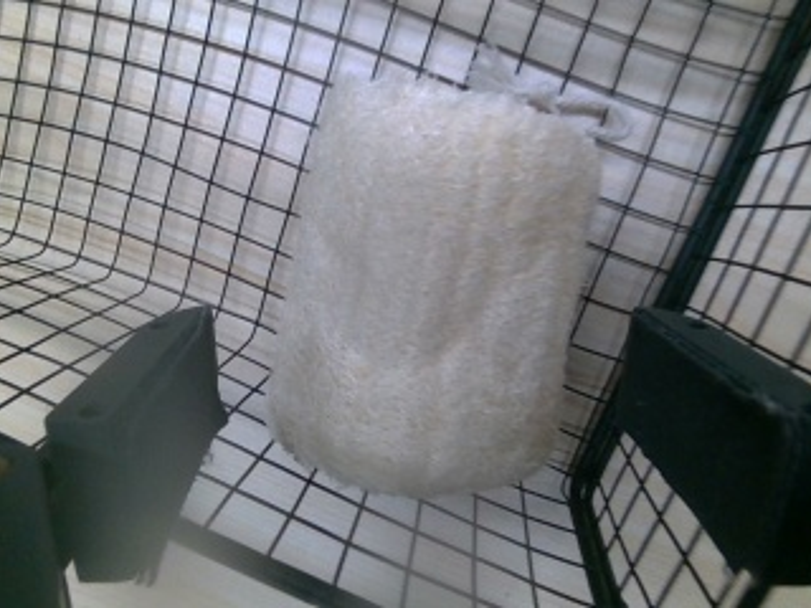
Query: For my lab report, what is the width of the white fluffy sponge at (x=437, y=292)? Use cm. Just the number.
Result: 5.5
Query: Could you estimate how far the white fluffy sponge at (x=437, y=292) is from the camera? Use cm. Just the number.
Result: 9.9
